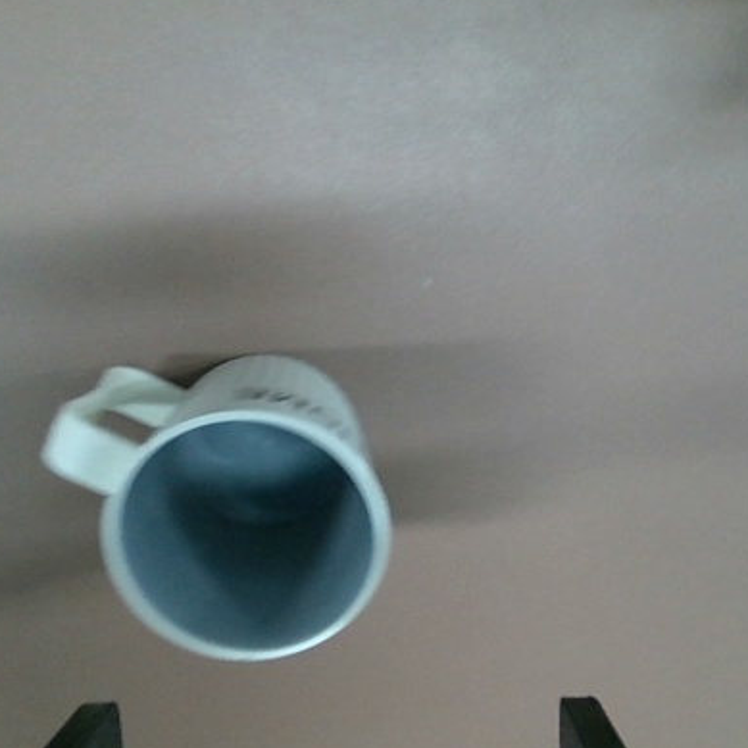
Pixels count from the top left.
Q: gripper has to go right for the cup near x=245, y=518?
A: no
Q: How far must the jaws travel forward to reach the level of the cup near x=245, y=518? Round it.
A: About 15 cm along the axis.
